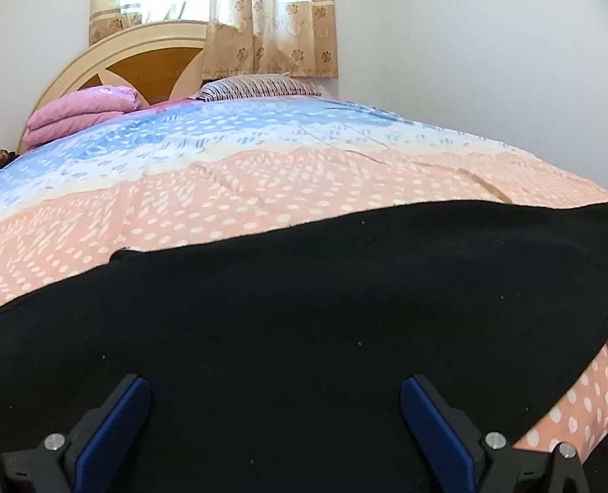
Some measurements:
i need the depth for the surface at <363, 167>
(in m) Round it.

The camera is 0.32m from the surface at <363, 167>.

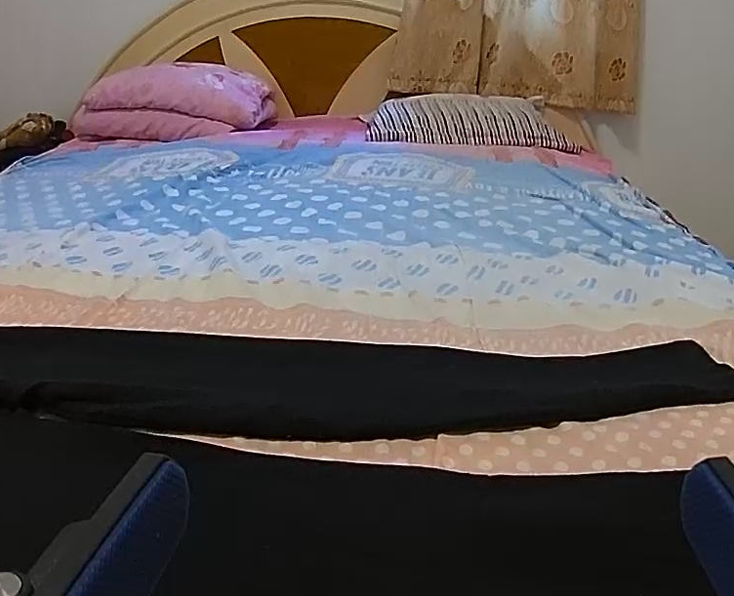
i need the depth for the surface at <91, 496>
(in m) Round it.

The camera is 0.33m from the surface at <91, 496>.

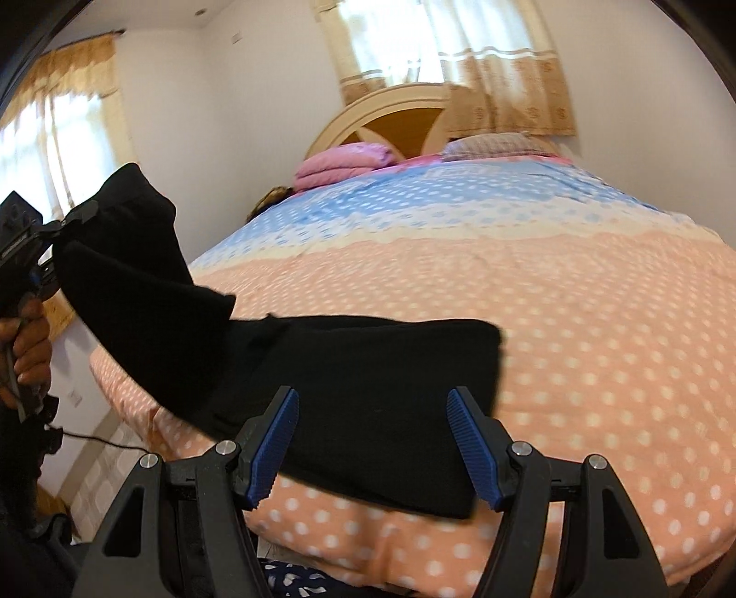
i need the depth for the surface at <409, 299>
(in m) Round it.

The camera is 0.30m from the surface at <409, 299>.

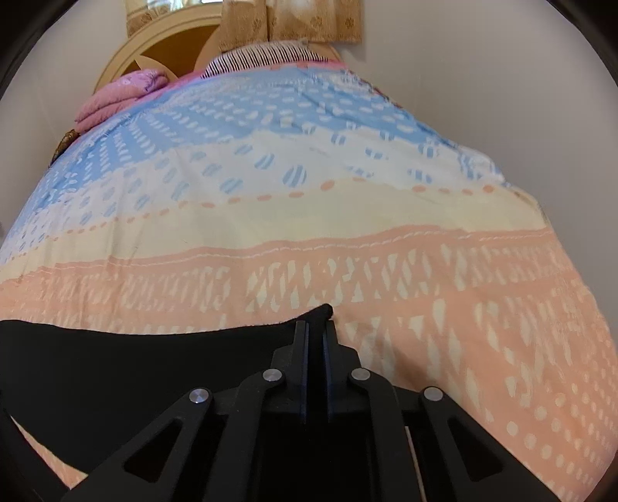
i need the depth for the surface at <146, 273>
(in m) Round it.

The camera is 0.18m from the surface at <146, 273>.

